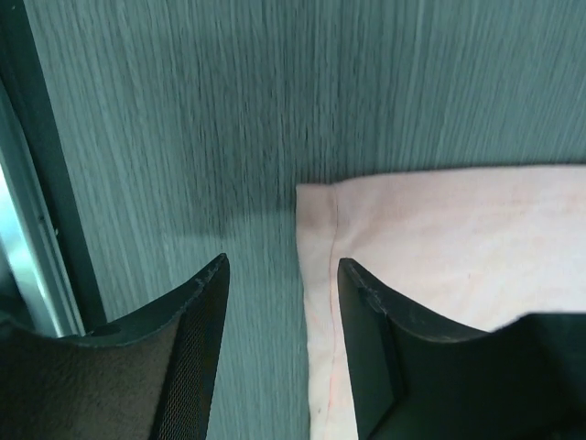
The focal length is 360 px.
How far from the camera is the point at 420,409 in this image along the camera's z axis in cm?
6.4

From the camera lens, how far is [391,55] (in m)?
0.141

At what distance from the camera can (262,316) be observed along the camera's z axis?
18.3 cm

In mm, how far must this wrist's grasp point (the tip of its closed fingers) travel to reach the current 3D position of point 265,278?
28

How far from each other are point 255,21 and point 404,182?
0.301 feet

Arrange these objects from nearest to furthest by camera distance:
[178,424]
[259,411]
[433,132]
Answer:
[178,424]
[433,132]
[259,411]

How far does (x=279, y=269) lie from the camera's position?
173mm

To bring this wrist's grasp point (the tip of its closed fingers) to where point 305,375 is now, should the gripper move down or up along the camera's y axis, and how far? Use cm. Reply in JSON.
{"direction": "down", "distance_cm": 7.0}

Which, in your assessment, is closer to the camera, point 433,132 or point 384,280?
point 433,132

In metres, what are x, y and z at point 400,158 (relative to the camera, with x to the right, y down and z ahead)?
(0.048, -0.028, 0.160)

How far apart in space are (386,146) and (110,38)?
0.372 ft

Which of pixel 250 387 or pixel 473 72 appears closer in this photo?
pixel 473 72

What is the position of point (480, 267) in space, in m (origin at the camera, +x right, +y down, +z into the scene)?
(0.102, 0.025, 0.195)

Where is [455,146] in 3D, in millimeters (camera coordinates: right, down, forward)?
(73, -34, 162)

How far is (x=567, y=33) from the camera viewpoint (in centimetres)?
15.0

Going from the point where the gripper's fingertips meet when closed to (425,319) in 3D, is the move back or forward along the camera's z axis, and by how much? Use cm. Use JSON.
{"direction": "back", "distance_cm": 6.8}

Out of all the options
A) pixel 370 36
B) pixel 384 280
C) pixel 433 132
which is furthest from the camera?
pixel 384 280

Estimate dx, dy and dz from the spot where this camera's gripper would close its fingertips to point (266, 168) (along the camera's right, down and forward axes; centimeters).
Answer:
(-0.8, -4.1, 0.2)

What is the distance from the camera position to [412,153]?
0.160 meters

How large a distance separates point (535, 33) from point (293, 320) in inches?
6.63

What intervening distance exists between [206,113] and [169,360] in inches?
3.79

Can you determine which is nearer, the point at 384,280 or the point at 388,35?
the point at 388,35

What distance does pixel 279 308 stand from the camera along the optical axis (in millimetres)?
183

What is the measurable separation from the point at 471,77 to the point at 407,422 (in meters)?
0.138

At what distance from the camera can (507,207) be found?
18.2 centimetres

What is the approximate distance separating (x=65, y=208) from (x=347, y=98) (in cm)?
12.4

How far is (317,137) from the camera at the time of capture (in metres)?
0.149
